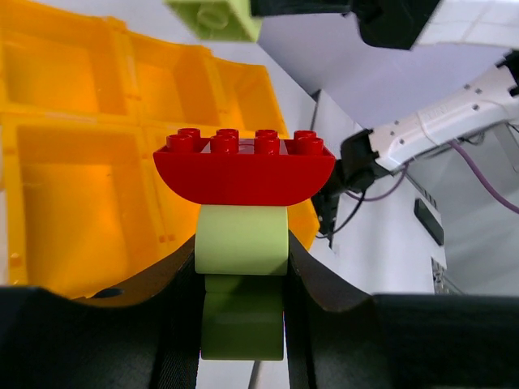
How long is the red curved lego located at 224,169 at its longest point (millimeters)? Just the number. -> 61
